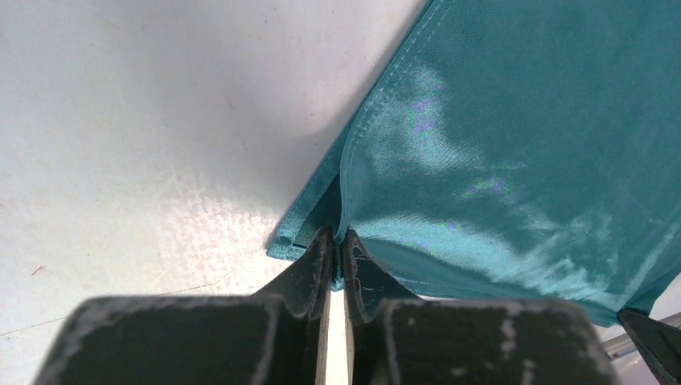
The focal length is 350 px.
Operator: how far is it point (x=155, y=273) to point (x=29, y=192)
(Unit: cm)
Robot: 5.1 cm
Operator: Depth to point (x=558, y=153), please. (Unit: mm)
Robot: 184 mm
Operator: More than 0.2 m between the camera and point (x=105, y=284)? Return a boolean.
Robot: false
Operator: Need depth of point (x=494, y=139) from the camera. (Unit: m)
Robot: 0.160 m
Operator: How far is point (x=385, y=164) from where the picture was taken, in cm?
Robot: 14.6 cm
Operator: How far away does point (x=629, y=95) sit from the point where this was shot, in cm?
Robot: 17.4 cm
